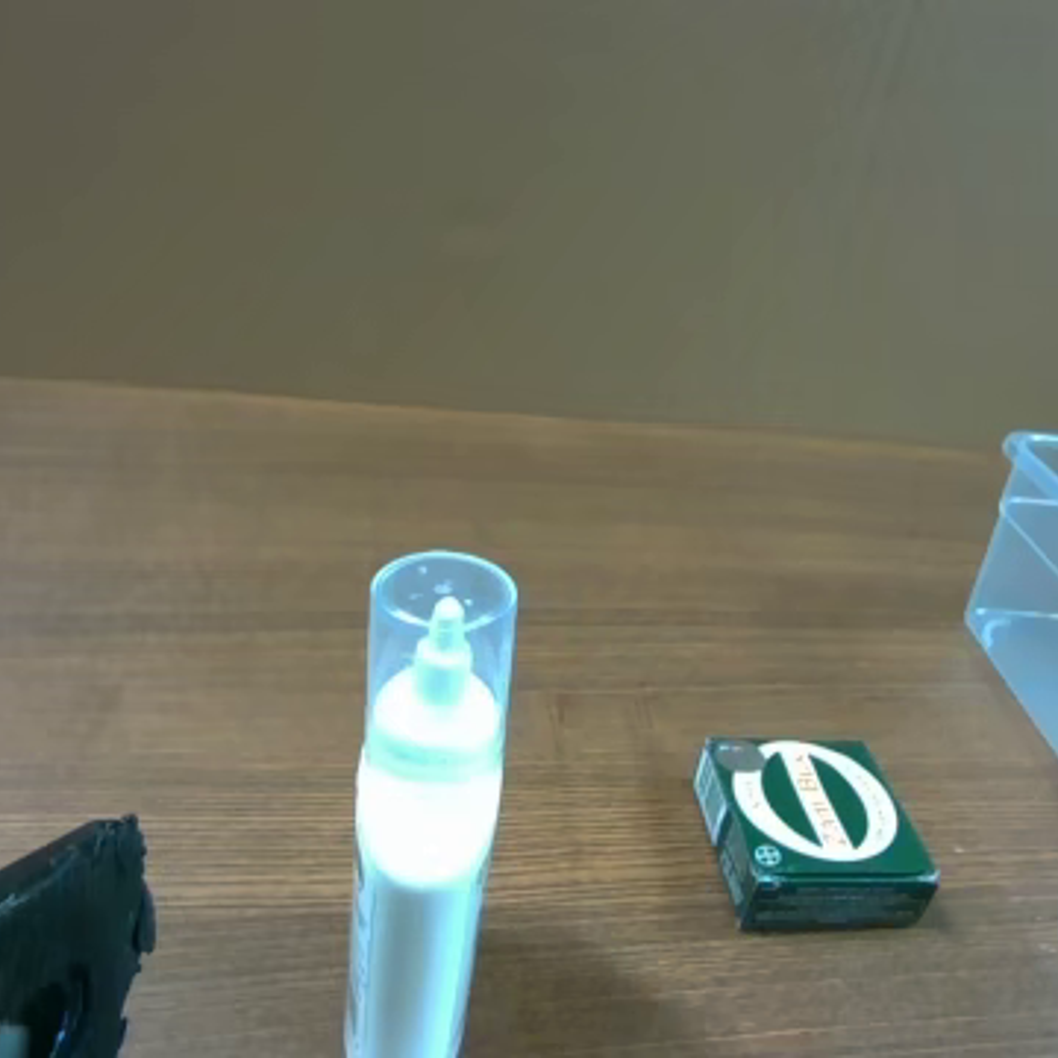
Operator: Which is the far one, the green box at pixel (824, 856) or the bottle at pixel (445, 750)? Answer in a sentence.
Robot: For the green box at pixel (824, 856) versus the bottle at pixel (445, 750), the deeper object is the green box.
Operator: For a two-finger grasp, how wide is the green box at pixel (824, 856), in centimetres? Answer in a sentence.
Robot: The green box at pixel (824, 856) is approximately 6.8cm in width.
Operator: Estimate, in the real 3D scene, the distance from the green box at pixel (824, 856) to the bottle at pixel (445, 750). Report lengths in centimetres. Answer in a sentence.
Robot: The distance separating the green box at pixel (824, 856) and the bottle at pixel (445, 750) is roughly 16.8cm.
